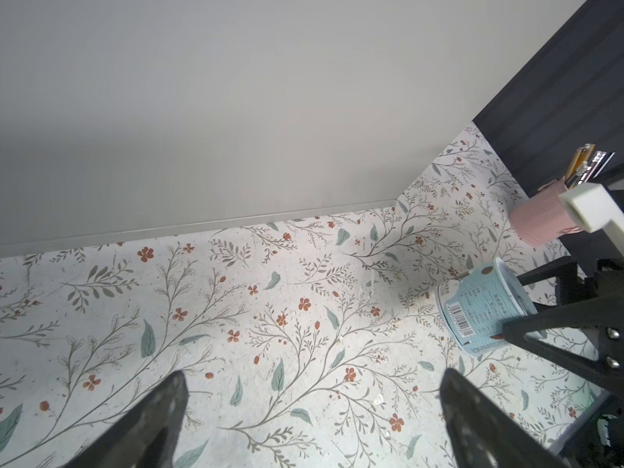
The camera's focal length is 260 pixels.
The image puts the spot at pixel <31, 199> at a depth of twenty-two centimetres.
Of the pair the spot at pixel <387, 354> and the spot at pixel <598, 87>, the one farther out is the spot at pixel <598, 87>.
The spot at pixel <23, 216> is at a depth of twenty-three centimetres.
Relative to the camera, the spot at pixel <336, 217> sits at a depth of forty-three centimetres.
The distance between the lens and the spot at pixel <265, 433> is twenty-seven centimetres.
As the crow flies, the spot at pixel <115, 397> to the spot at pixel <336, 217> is thirty-three centimetres.
